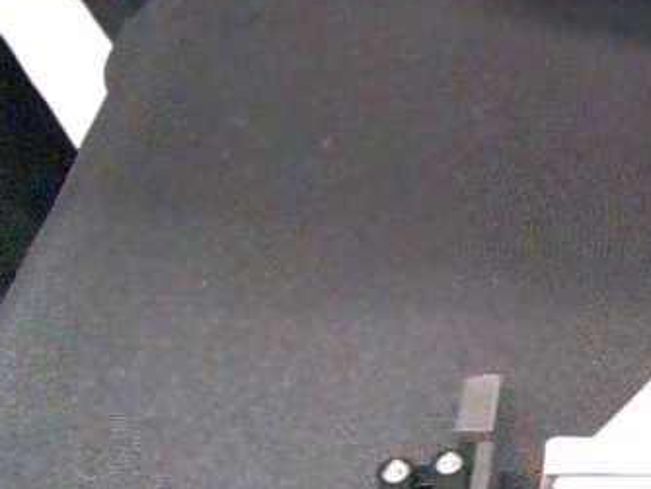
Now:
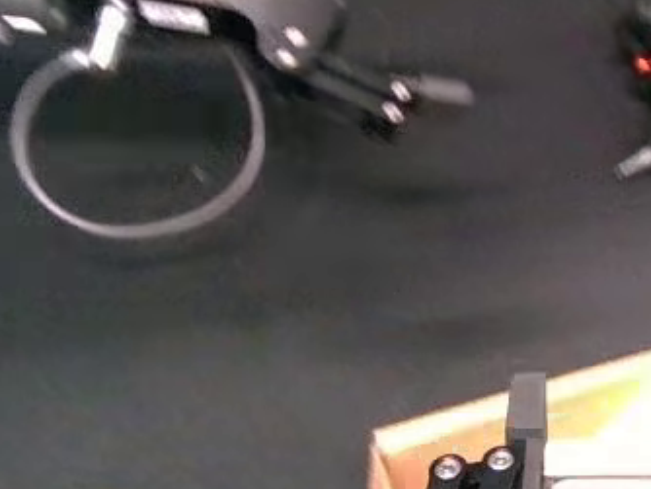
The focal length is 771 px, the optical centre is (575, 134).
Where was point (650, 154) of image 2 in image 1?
out of view
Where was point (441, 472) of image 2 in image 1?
on the gripper
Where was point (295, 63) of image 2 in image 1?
out of view
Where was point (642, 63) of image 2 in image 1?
out of view
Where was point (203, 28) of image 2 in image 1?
out of view
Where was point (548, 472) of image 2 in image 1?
on the gripper
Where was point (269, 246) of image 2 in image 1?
out of view
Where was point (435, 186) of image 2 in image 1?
out of view
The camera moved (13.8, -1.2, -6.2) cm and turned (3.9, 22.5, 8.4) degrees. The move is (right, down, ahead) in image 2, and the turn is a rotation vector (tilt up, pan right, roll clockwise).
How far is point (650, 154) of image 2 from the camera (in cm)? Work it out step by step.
Same point in image 1: out of view, so can't triangulate
Depth by eye ≈ 42.5 cm
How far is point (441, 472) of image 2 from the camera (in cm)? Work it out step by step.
Same point in image 1: it moves with the camera, so can't triangulate
Depth by eye ≈ 13.3 cm
